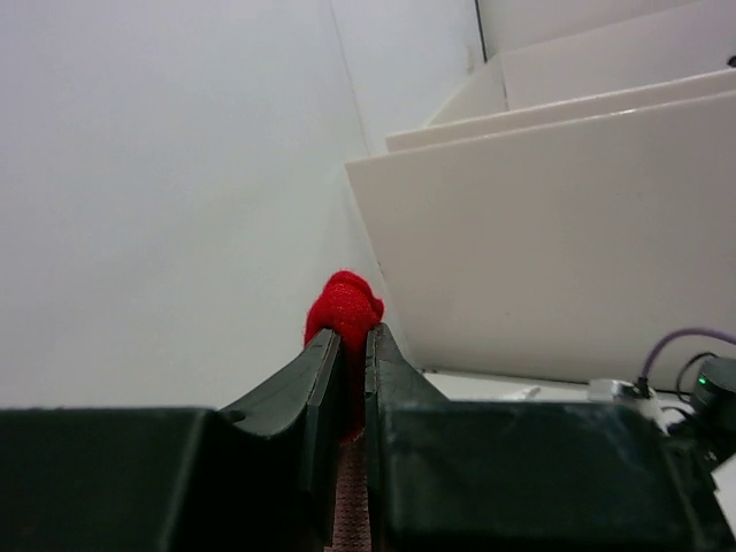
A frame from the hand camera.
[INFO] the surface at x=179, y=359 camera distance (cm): 61.1
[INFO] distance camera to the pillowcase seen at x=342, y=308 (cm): 13.5
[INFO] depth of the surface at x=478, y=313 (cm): 103.8
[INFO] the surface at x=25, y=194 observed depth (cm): 45.6
